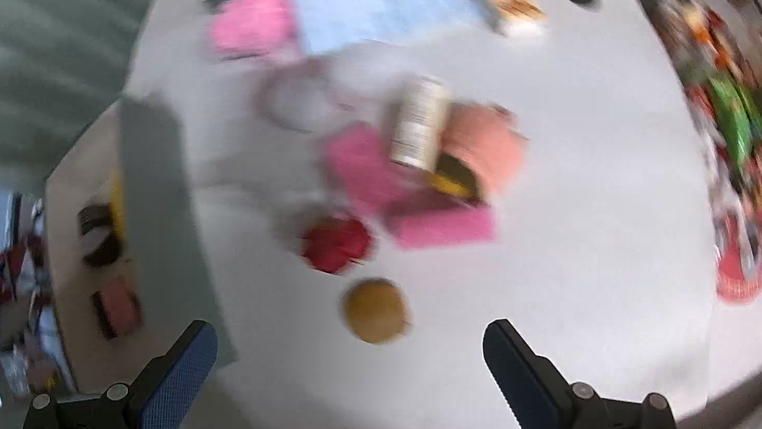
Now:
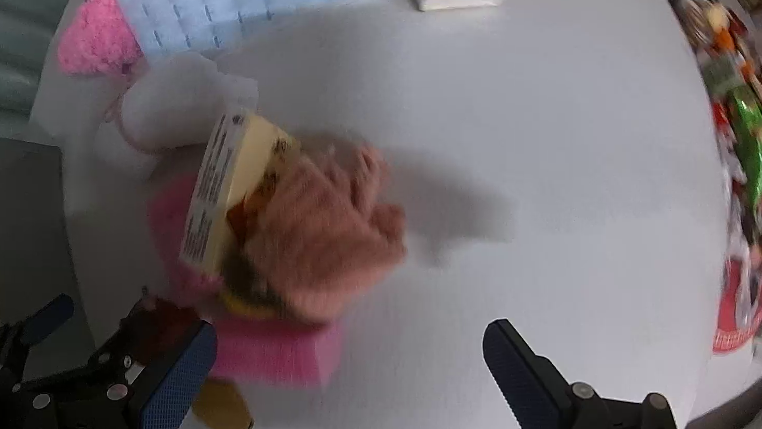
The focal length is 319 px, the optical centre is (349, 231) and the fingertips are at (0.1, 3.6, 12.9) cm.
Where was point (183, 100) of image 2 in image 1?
[385, 68]
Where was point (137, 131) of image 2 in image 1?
[340, 86]
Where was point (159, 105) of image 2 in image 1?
[363, 70]
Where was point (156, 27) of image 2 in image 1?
[319, 23]
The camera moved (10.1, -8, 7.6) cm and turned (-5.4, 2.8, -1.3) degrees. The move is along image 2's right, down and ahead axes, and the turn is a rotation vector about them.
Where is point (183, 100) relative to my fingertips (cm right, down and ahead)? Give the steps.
In image 1: (385, 68)
Lens distortion: too large to triangulate
Depth ≈ 13.2 cm
Right of the camera ≈ -8.2 cm
Down from the camera ≈ -6.5 cm
Offset = (right, down, depth) - fingertips = (-8.2, -6.5, 13.2) - (0.1, 3.6, 12.9) = (-8.3, -10.1, 0.3) cm
Would closing now pinch that exact spot? no
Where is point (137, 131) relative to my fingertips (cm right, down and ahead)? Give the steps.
In image 1: (340, 86)
Lens distortion: too large to triangulate
Depth ≈ 14.1 cm
Right of the camera ≈ -11.7 cm
Down from the camera ≈ -5.5 cm
Offset = (right, down, depth) - fingertips = (-11.7, -5.5, 14.1) - (0.1, 3.6, 12.9) = (-11.8, -9.1, 1.2) cm
Would closing now pinch that exact spot? no
